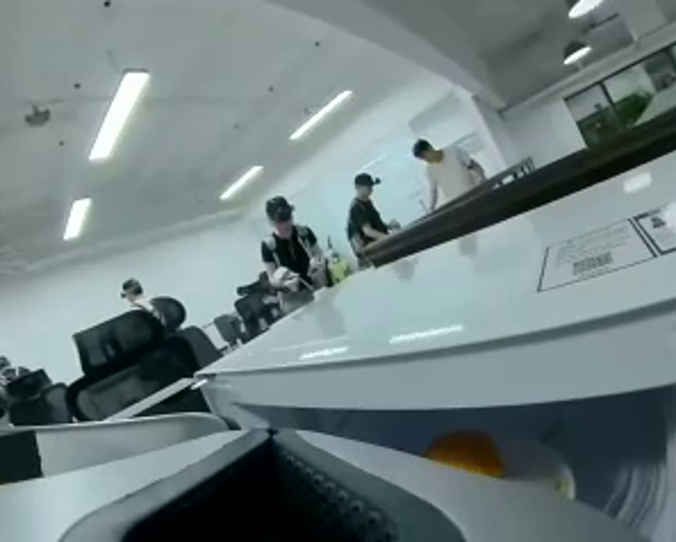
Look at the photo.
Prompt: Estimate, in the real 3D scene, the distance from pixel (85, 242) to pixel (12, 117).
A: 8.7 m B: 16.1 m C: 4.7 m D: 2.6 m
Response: D

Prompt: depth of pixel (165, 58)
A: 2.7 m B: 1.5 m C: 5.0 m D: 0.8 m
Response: A

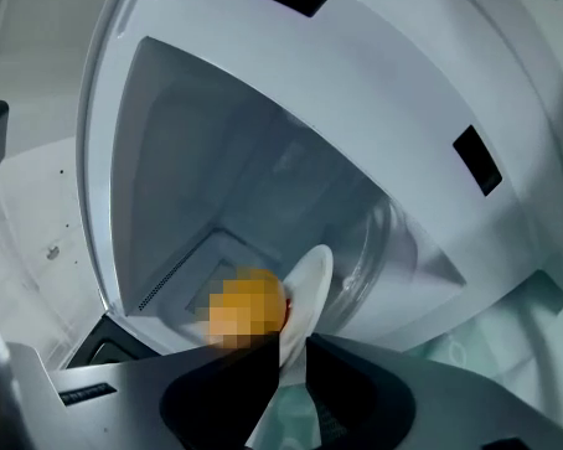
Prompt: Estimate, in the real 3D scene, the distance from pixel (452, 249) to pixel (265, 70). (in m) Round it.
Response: 0.1 m

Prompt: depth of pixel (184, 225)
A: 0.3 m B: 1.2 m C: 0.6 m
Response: A

